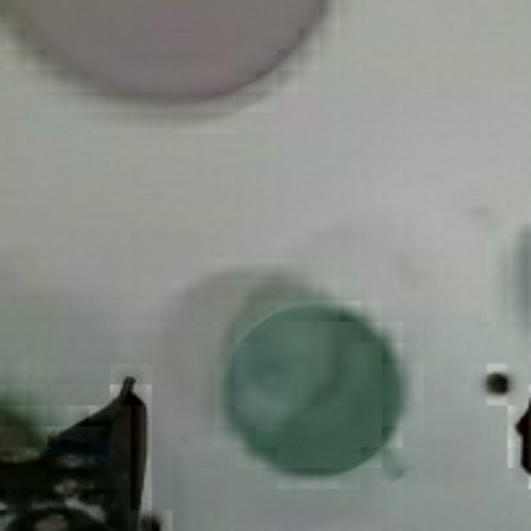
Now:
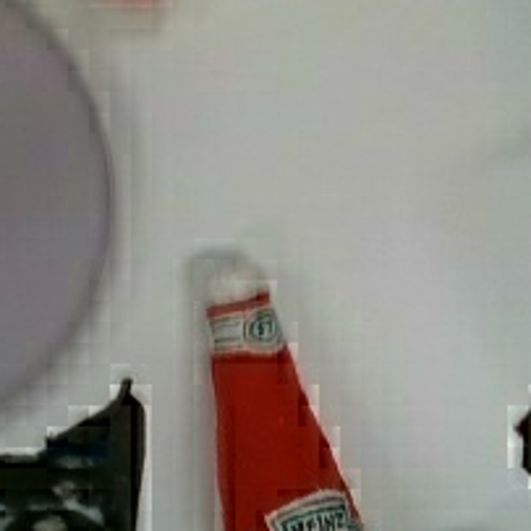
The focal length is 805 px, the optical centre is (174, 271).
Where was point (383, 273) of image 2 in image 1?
out of view
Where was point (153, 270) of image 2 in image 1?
out of view
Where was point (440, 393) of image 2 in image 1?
out of view
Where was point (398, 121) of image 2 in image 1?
hidden
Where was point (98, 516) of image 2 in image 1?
on the gripper
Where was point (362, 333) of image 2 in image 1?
out of view
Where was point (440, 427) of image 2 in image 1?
out of view
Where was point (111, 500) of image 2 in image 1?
on the gripper
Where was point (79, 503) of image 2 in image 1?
on the gripper
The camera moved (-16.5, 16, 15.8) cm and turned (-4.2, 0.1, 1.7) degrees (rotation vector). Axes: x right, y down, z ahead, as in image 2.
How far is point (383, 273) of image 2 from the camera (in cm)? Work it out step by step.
In image 1: out of view, so can't triangulate
Estimated depth ≈ 40.6 cm
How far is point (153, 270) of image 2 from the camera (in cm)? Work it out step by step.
In image 1: out of view, so can't triangulate
Estimated depth ≈ 40.7 cm
